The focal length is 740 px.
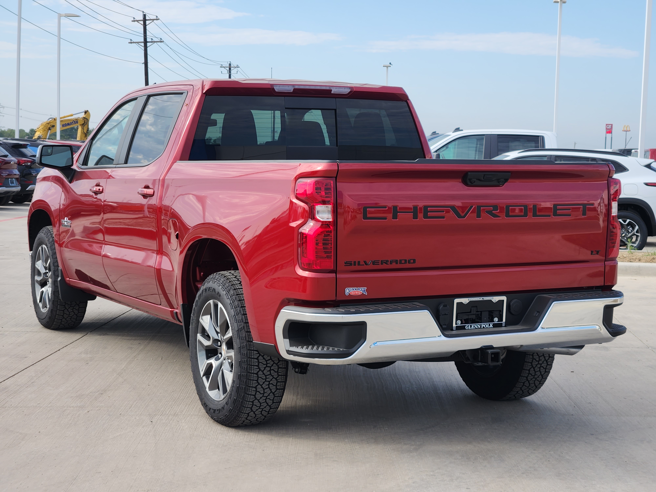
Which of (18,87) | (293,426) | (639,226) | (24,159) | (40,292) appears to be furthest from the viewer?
(18,87)

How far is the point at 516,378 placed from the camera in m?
4.69

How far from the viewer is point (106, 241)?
5.48 metres

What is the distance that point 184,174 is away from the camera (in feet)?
14.8

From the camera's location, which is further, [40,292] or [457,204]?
[40,292]

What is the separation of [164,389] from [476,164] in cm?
261

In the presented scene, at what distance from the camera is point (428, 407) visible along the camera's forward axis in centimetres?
465

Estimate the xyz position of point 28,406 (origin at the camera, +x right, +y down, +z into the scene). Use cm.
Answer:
(-183, 98, 450)

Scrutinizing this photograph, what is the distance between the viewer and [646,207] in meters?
12.9

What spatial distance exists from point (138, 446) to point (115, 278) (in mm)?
1867

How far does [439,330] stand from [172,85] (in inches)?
108

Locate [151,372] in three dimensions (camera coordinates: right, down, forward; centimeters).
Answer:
(-127, 92, 532)

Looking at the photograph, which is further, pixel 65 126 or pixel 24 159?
pixel 65 126

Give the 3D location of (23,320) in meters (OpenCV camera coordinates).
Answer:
(-2.92, 0.71, 7.05)

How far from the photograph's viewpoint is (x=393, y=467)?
3643 mm

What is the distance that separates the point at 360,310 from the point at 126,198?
2.41 meters

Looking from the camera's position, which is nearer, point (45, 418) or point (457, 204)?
point (457, 204)

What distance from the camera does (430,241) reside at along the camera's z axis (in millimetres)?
3604

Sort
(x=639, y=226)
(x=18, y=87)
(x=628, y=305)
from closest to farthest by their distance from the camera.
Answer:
(x=628, y=305), (x=639, y=226), (x=18, y=87)

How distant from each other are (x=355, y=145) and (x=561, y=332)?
2193mm

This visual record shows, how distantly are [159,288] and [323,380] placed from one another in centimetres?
134

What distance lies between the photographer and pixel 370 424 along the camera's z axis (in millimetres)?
4316

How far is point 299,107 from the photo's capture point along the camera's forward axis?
5.17 metres
